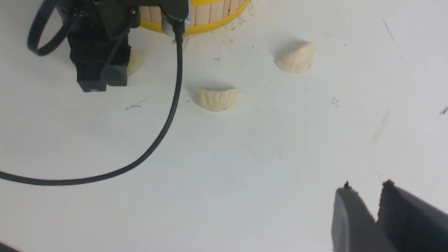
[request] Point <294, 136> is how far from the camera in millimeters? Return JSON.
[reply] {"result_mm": 411}
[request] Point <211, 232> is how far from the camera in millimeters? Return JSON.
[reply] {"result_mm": 359}
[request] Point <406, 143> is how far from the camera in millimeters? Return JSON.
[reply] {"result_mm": 426}
